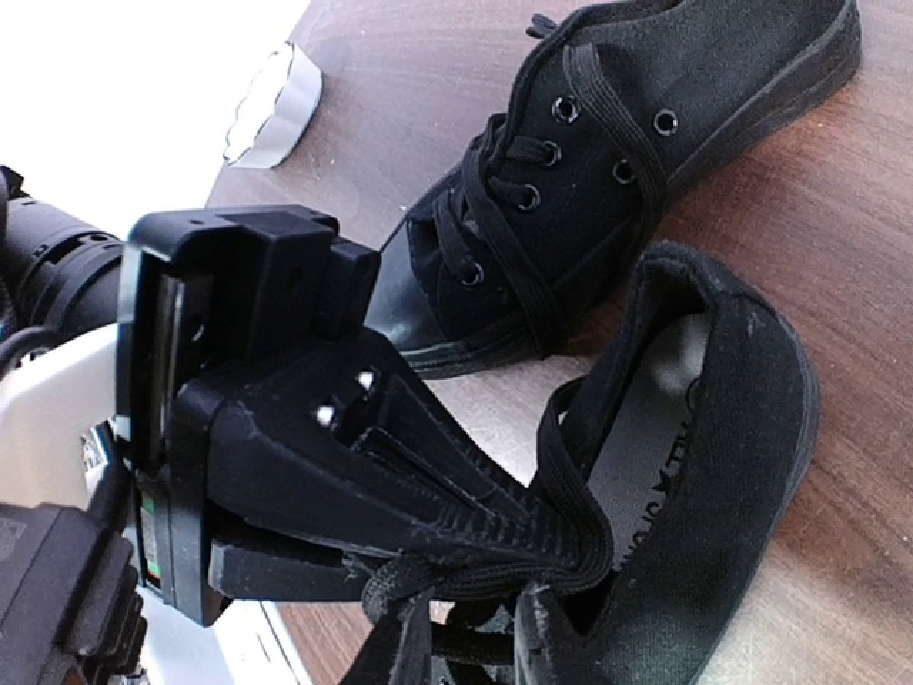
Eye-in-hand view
<question>How far would my fingertips travel in a straight line to get to the shoe at pixel x=638, y=96?
Options: 28.1 inches | 9.4 inches | 16.3 inches | 5.5 inches</question>
<answer>5.5 inches</answer>
